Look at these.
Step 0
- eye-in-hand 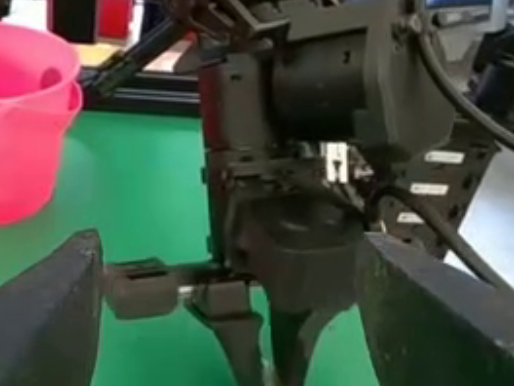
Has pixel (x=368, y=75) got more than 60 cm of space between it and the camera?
No
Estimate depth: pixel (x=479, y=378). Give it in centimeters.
7.1 cm
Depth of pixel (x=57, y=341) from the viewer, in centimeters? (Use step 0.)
7.8 cm
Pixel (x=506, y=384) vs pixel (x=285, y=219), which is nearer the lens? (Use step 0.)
Pixel (x=506, y=384)
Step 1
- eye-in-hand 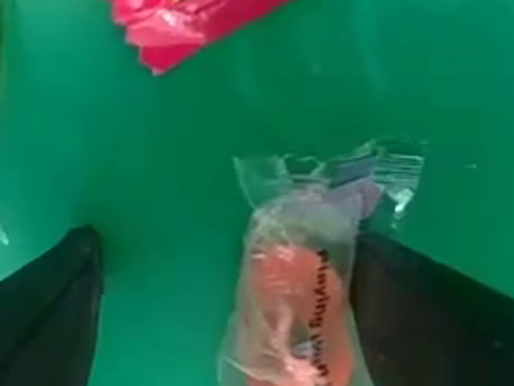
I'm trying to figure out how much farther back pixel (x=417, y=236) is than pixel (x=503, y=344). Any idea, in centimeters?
4.2 cm
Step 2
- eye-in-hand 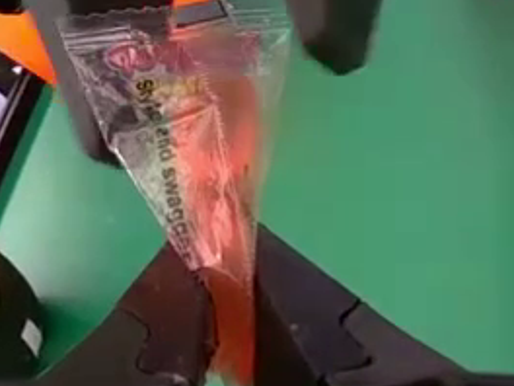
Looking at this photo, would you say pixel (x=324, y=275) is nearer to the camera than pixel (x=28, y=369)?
Yes
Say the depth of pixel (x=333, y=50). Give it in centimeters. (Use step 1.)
9.8 cm
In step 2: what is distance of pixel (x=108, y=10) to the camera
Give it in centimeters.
10.0 cm
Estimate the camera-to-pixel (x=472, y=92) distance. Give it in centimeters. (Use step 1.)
10.3 cm
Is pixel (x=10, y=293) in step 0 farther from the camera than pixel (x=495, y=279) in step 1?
No
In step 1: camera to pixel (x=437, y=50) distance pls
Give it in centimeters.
9.9 cm
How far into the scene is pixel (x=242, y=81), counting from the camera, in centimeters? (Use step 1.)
9.8 cm
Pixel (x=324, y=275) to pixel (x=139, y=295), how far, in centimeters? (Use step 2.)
2.5 cm
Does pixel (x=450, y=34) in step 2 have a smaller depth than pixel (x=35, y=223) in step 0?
Yes
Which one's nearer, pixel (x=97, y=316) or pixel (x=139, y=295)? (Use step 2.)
Pixel (x=139, y=295)
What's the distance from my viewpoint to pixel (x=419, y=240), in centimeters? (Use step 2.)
29.9 cm
